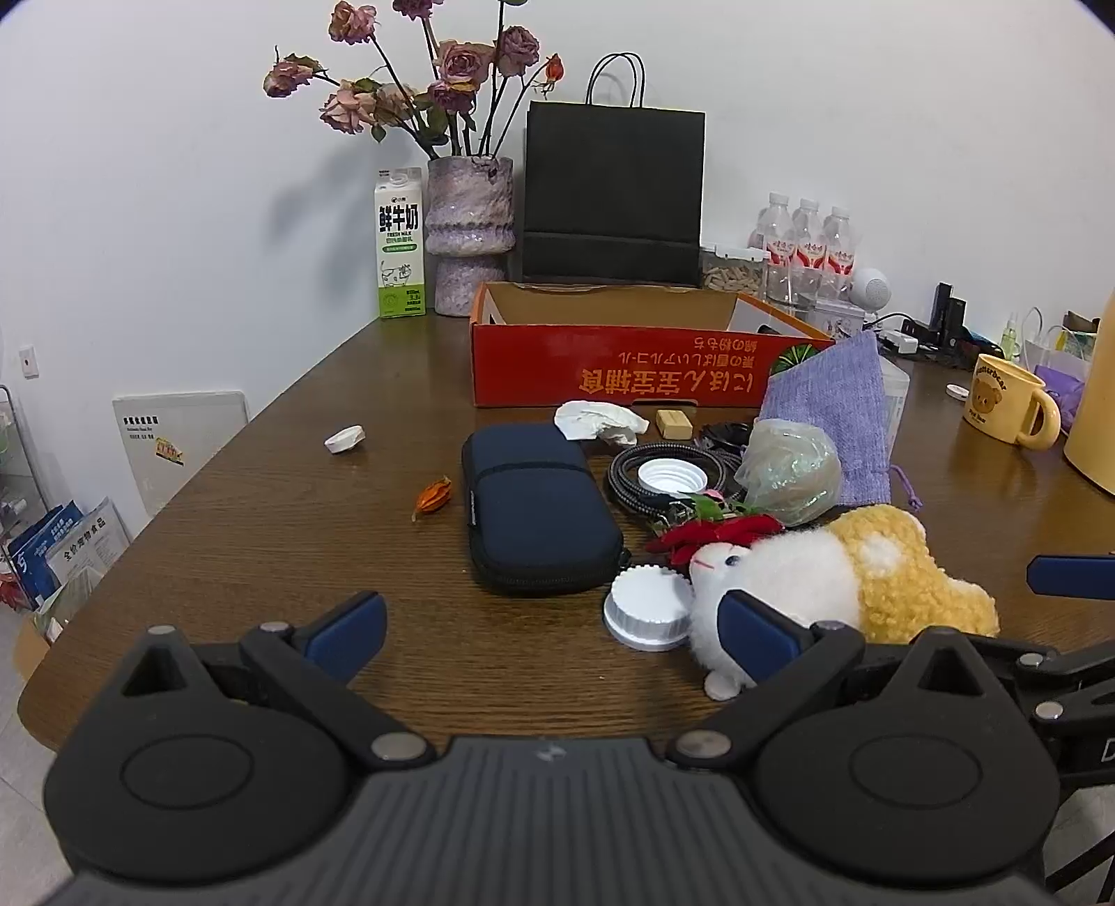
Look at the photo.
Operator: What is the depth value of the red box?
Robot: 41.6 cm
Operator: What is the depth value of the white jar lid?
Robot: 20.7 cm
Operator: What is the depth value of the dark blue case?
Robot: 25.2 cm
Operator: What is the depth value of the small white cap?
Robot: 34.8 cm
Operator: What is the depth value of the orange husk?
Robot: 28.9 cm
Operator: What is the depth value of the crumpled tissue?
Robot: 33.2 cm
